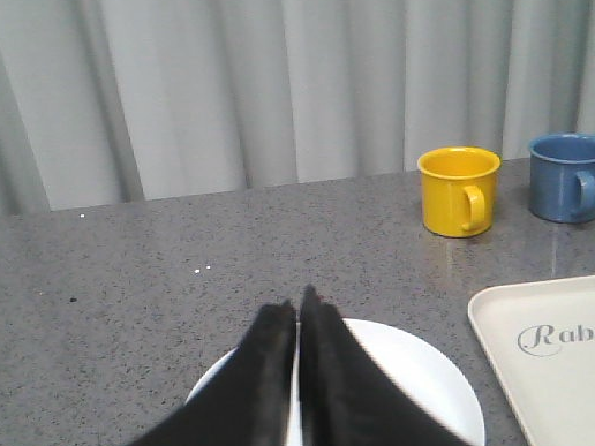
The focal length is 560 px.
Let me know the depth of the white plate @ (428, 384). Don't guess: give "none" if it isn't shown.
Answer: 0.378 m
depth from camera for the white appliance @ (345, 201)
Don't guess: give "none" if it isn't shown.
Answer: none
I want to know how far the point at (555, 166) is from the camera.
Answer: 0.535 m
